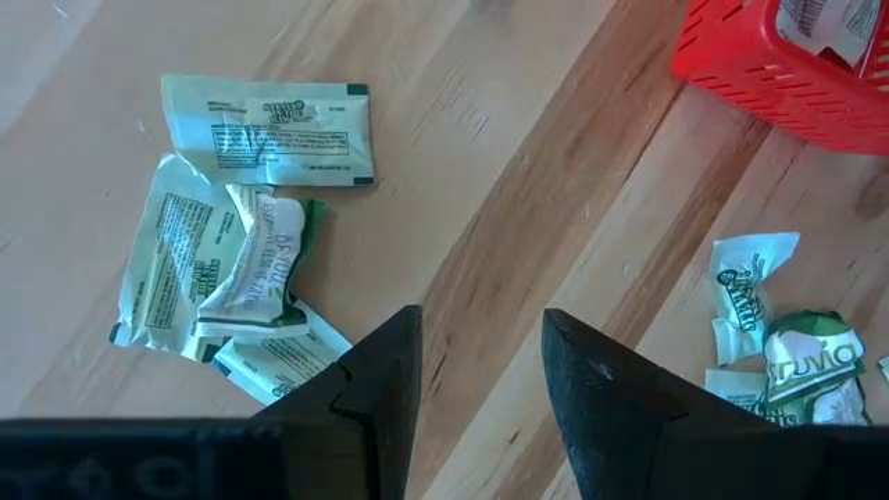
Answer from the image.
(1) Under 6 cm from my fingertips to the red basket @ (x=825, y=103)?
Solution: nope
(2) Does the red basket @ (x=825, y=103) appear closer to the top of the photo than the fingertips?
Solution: yep
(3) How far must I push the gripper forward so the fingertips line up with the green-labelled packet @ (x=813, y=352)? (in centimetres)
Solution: 7.3 cm
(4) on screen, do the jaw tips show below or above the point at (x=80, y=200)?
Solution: below
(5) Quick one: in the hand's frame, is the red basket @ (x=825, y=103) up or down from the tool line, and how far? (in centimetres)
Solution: up: 5.2 cm
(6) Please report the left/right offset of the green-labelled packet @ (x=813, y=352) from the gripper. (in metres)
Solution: right: 0.150 m
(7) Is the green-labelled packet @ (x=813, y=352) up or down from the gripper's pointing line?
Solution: down
